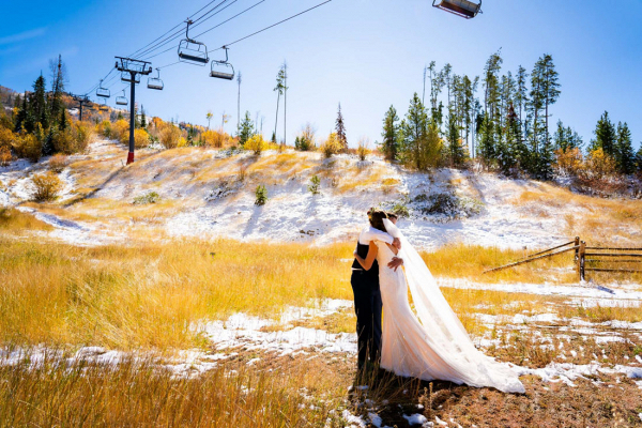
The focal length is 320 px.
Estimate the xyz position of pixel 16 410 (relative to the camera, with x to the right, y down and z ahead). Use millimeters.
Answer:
(-1995, 1287, 2117)

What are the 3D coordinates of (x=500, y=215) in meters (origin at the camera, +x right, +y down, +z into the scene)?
(12.45, 0.11, 22.44)

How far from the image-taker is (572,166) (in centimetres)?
3359

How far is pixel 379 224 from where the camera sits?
3.85 meters

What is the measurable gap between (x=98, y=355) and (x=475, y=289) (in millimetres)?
8818

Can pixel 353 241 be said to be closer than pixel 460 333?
No

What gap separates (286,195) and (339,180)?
16.4ft

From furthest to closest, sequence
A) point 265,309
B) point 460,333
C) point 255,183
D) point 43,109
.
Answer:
1. point 43,109
2. point 255,183
3. point 265,309
4. point 460,333

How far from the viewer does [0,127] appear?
45844mm

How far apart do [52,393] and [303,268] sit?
7.98 m

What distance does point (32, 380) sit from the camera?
2.56 m

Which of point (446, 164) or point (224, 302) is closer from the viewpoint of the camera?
point (224, 302)

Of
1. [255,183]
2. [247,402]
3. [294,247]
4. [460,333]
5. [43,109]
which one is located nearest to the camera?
[247,402]

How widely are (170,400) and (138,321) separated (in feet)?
9.36

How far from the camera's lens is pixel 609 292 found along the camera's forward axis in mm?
9383

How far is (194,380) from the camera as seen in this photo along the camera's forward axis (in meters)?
2.89

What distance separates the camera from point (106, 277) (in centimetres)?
710

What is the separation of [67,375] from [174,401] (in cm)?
107

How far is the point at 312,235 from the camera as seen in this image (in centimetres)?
2120

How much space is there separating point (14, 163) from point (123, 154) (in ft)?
42.4

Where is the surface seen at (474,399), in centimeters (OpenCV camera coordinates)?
(155, 188, 327)

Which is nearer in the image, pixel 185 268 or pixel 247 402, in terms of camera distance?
pixel 247 402

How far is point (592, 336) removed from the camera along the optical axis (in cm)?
513
